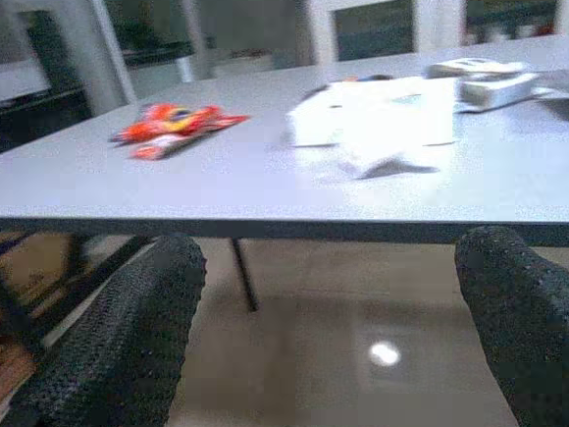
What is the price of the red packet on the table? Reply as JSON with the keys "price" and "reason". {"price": null, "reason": "The photo doesn't show what the red packet costs."}
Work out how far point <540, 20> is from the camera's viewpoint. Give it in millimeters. 1058
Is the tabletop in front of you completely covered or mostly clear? Mostly clear
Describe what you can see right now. A light-coloured table with a red packet on the left and white items on the right, seen between two dark textured gripper fingers, with a shiny floor below.
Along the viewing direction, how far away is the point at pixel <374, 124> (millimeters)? 302
